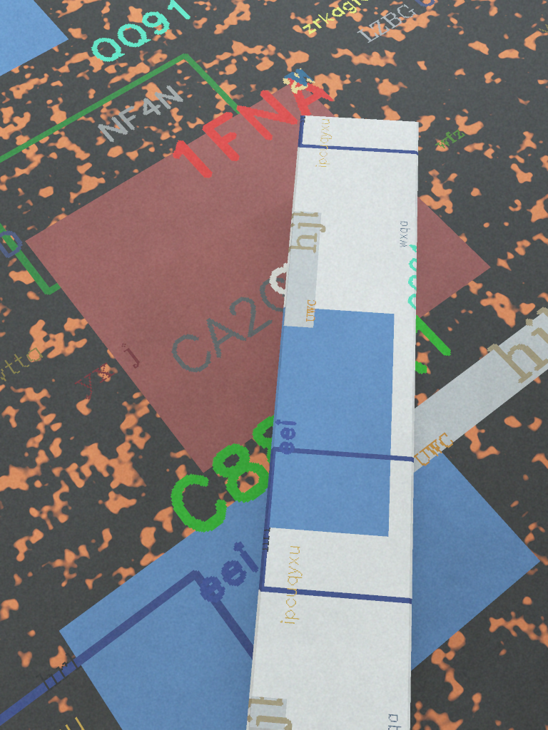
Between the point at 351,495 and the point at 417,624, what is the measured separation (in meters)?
0.059

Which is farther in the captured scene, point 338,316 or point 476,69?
point 476,69

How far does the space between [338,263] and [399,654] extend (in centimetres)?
12.1

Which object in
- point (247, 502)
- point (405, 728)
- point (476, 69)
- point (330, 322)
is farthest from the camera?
point (476, 69)

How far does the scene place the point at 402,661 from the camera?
0.231 m

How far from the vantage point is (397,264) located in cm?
28.4

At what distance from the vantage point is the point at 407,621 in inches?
9.28

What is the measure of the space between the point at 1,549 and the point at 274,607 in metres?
0.106

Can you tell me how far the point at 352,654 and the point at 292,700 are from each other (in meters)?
0.019

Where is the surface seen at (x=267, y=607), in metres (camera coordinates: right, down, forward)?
(-0.002, 0.065, 0.238)

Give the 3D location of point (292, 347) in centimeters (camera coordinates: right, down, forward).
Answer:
(0.6, -0.5, 27.2)

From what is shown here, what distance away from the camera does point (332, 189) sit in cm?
29.7

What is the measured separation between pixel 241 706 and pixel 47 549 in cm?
8.1

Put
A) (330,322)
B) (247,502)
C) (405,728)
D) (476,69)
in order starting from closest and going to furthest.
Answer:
(405,728), (330,322), (247,502), (476,69)

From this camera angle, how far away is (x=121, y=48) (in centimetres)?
38.9

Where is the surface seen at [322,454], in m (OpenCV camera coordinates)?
(0.014, 0.026, 0.256)

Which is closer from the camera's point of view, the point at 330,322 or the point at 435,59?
the point at 330,322

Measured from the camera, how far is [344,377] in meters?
0.267

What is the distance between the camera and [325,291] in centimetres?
28.0

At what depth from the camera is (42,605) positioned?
0.285 metres

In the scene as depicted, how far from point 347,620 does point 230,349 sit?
4.75 inches

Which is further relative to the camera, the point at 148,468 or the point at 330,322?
the point at 148,468

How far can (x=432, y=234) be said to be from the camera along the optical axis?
0.345 meters
